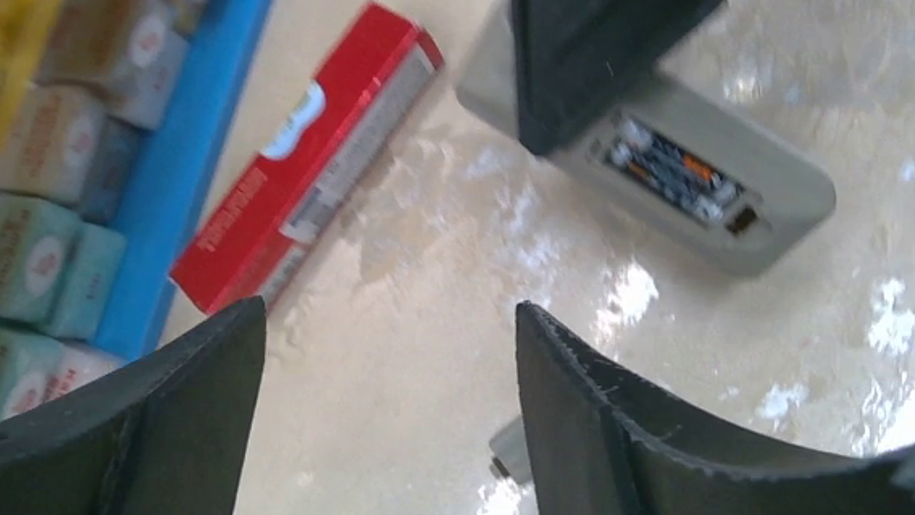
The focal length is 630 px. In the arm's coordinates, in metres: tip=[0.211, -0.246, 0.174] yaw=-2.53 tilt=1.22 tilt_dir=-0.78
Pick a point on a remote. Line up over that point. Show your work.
Remote: pixel (704, 167)
Going straight down, the gripper lands at: (556, 371)
Gap right in the picture: about 0.073 m
Gap up in the picture: about 0.054 m
Picture right, in the arm's axes = (cos(yaw), sin(yaw)) = (cos(-2.53), sin(-2.53)) = (-0.819, -0.574)
Picture up, in the arm's axes = (-sin(yaw), cos(yaw)) = (0.574, -0.819)
Move = gap right * picture right + gap up * picture up = 0.073 * (-0.819, -0.574) + 0.054 * (0.574, -0.819) = (-0.029, -0.086) m
Target = tip + move = (0.211, -0.246) + (-0.029, -0.086) = (0.182, -0.332) m
Distance to move = sqrt((-0.029)^2 + (-0.086)^2) = 0.091 m
Lined up to begin with (within 0.02 m)? 0.091 >= 0.02, so no
